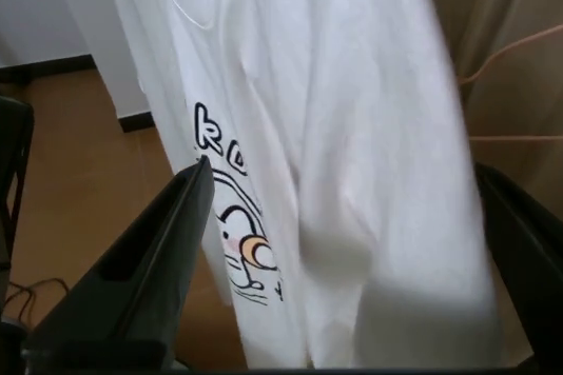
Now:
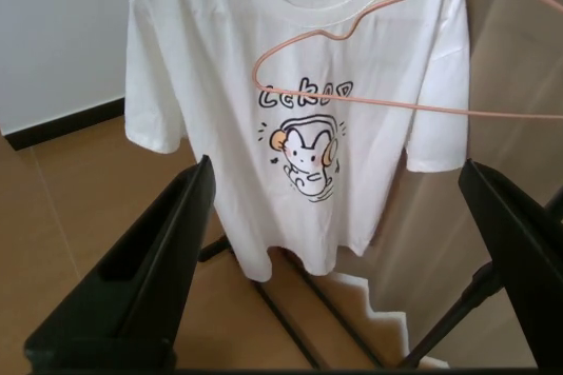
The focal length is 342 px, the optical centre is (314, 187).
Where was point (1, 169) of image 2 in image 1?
[111, 147]
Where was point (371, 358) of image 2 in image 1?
out of view
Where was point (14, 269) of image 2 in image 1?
[108, 235]
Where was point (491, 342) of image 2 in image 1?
out of view
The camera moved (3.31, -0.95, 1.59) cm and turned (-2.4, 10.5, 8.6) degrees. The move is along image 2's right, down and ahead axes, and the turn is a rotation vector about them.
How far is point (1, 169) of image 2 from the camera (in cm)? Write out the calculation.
Same point in image 1: (111, 147)
Lens distortion: too large to triangulate
Estimated depth ≈ 146.9 cm
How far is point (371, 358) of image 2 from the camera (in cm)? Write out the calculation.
Same point in image 1: out of view, so can't triangulate
Estimated depth ≈ 107.6 cm
